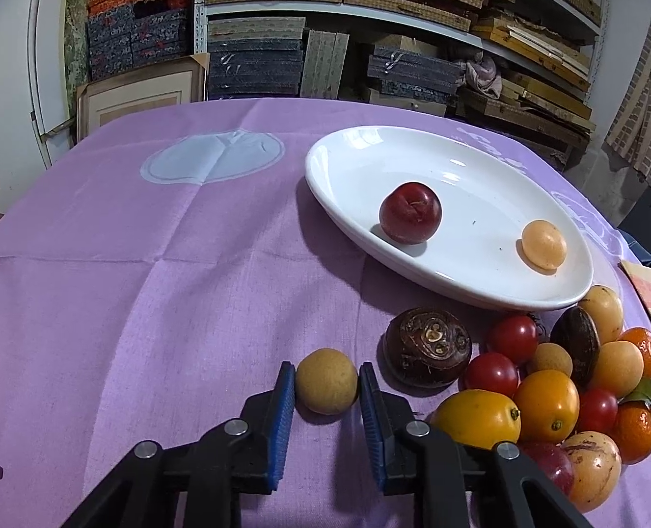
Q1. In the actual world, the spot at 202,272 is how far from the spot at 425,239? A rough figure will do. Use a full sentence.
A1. A straight line from the spot at 202,272 to the spot at 425,239 would be 143 mm long.

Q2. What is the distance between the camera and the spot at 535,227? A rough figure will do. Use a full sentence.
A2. In this image, the depth of the spot at 535,227 is roughly 198 mm.

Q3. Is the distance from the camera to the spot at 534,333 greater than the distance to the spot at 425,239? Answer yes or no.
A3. No

